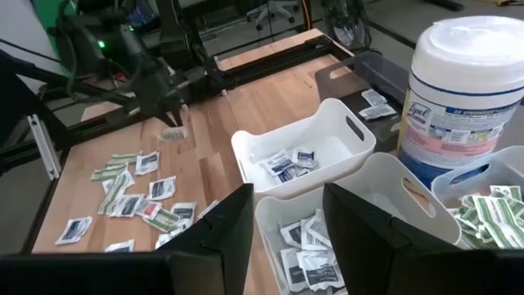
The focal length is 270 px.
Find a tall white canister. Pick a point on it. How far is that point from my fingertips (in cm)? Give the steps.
Where the fingertips would meet: pixel (292, 192), depth ≈ 10.9 cm
Tall white canister: pixel (467, 77), depth ≈ 24.4 cm
Forward = object depth − fingertip depth = 24.4 − 10.9 = 13.5 cm
Right of the fingertips ≈ 17.6 cm
Down from the fingertips ≈ -8.4 cm
Total distance = √(forward² + right² + down²) = √(13.5² + 17.6² + (-8.4)²) = 23.7 cm
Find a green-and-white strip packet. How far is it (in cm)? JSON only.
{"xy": [497, 218], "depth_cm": 29.7}
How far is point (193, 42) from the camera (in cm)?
61.7
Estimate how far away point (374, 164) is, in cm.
35.1
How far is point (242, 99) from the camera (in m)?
0.66
